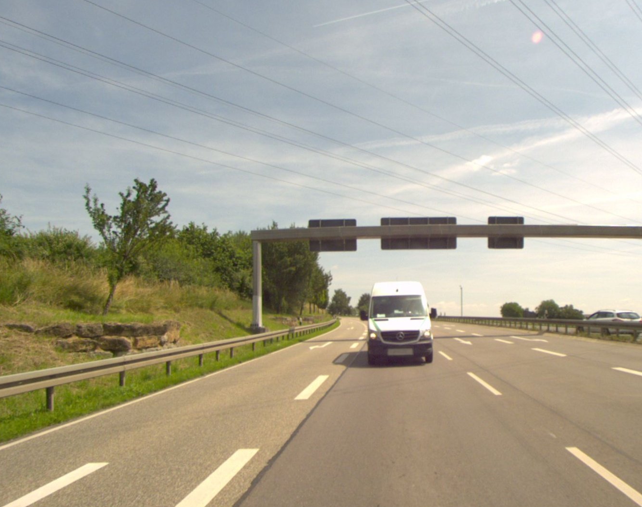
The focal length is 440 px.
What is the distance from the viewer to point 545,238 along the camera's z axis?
83.8 ft

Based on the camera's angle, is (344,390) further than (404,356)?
No

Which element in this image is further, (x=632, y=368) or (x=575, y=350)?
(x=575, y=350)

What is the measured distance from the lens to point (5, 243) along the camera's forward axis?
16407 mm

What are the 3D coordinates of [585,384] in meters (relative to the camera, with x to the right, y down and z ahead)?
(5.59, 2.72, 8.21)

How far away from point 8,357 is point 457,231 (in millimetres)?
21504

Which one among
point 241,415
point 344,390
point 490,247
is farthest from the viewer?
point 490,247

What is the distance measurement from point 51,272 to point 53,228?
12.4 ft

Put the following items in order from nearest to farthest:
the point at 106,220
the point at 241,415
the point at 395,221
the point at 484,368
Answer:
the point at 241,415 → the point at 484,368 → the point at 106,220 → the point at 395,221

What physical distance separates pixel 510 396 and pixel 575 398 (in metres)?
1.15

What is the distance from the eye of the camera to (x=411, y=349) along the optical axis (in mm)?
12388

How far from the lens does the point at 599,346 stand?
15795mm

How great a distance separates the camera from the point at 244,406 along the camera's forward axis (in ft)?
26.9

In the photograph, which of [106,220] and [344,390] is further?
[106,220]

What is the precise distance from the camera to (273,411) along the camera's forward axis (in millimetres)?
7493

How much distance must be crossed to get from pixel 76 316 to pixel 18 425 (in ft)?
28.2

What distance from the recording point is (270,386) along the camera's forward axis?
1032 cm

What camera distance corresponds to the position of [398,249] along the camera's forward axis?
2761cm

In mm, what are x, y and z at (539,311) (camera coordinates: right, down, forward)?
(13828, 3539, 25624)

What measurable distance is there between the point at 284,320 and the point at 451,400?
1139 inches

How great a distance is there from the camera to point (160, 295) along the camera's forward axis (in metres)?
22.6

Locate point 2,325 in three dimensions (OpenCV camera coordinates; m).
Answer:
(-7.84, 1.90, 12.28)

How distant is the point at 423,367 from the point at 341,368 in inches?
97.6
